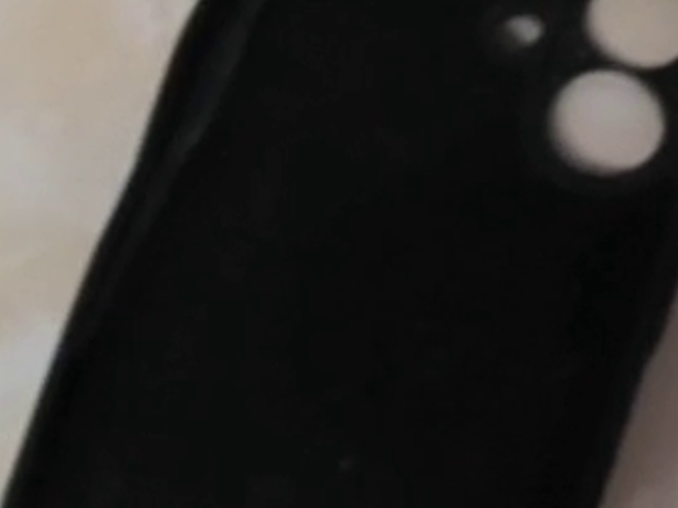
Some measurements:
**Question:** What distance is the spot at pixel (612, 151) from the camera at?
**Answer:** 178 mm

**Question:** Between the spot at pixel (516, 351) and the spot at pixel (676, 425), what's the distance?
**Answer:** 25 mm

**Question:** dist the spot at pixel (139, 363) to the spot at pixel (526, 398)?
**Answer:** 55 mm

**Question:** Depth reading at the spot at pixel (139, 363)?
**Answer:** 178 mm

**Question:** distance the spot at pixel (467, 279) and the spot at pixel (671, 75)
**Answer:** 43 mm

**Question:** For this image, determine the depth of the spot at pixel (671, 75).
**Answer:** 178 mm

